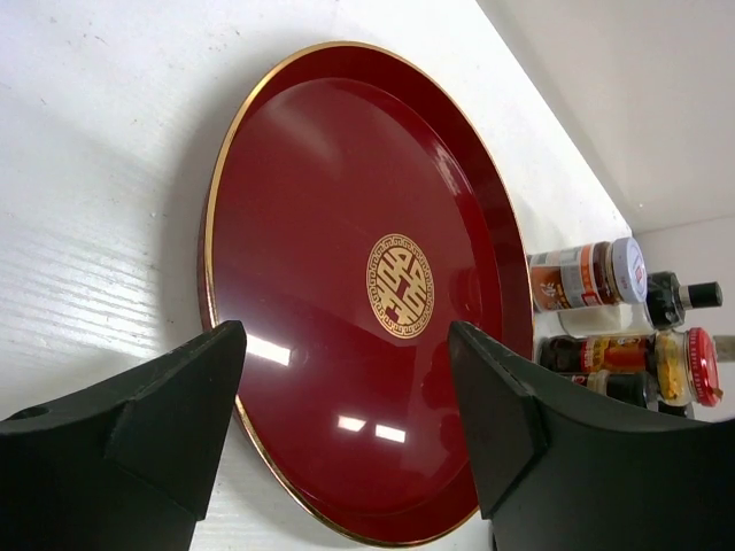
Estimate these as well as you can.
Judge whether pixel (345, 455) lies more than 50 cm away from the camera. No.
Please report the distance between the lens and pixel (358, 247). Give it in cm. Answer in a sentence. In this image, the depth of pixel (358, 247) is roughly 27.5 cm.
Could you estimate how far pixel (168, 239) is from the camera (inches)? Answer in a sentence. Looking through the camera, pixel (168, 239) is about 7.6 in away.
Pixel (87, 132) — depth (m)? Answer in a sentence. The distance from the camera to pixel (87, 132) is 0.176 m.
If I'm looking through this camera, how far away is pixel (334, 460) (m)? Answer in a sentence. The camera sees pixel (334, 460) at a depth of 0.237 m.
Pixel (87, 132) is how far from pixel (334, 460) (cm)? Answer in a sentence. Taking depth into account, pixel (334, 460) and pixel (87, 132) are 19.1 cm apart.
